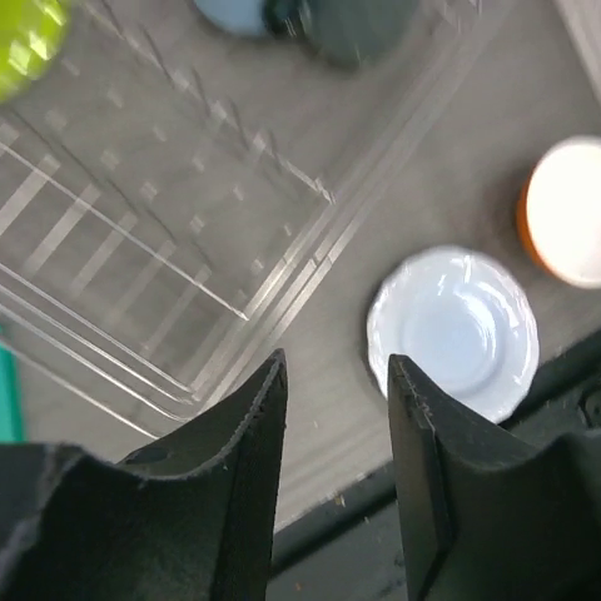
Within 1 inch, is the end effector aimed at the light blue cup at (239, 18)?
no
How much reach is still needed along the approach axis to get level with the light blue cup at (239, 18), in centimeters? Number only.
28.5
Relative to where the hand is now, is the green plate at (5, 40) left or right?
left
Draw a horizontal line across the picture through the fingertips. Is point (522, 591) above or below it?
below
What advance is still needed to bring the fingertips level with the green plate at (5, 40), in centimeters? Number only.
26.1
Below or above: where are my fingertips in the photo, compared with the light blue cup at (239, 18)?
below
